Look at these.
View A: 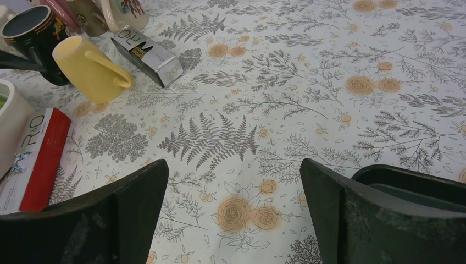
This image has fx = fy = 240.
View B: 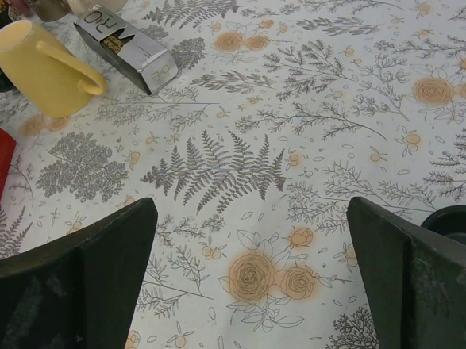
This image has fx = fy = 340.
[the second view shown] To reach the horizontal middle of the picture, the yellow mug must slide right.
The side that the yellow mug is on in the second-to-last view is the left.
